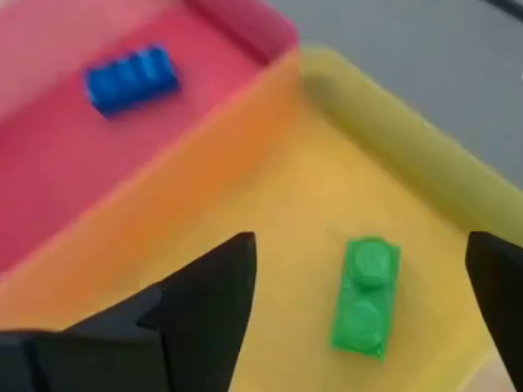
Okay, and how long is the green two-stud block at (361,328)? Answer in a sentence.
Answer: That's around 6.1 centimeters.
If I drew a straight line from the blue block at (137,79) to the green two-stud block at (361,328), how long would it be? Tell me briefly.
Answer: Somewhere around 23.5 centimeters.
What's your best estimate of how long the blue block at (137,79) is? Answer in a sentence.
Answer: It's 6.3 centimeters long.
